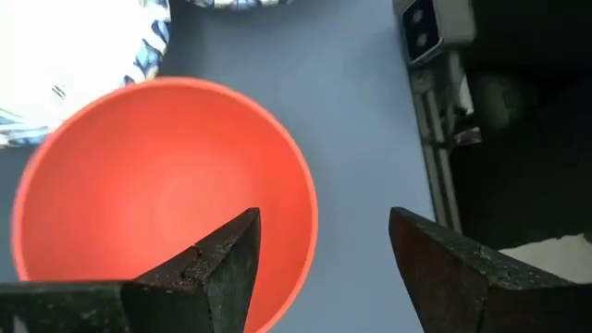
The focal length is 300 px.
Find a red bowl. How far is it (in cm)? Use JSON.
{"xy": [173, 155], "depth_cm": 22.0}
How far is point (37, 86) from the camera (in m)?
0.208
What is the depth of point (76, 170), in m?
0.172
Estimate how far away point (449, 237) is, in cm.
8.0
